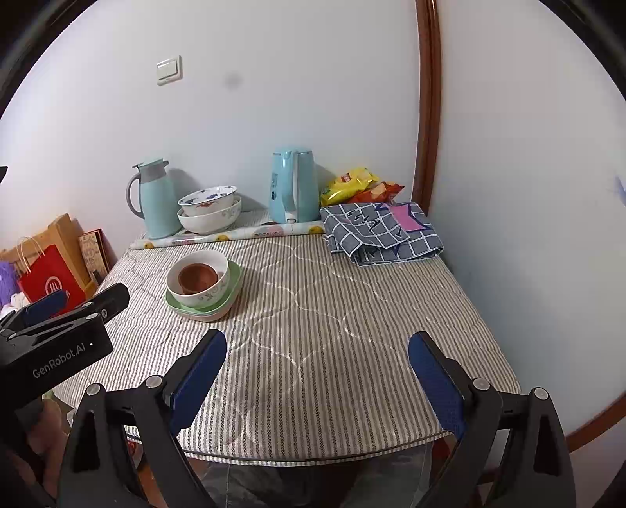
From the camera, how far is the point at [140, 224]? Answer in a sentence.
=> Its depth is about 28.2 in.
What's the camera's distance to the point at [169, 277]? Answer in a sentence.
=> I'd estimate 14.7 in.
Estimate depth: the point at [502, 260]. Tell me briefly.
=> Roughly 17.5 in from the viewpoint.
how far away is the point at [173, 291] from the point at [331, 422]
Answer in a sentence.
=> I get 12.8 in.
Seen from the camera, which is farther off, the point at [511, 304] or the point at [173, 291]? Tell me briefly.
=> Probably the point at [511, 304].
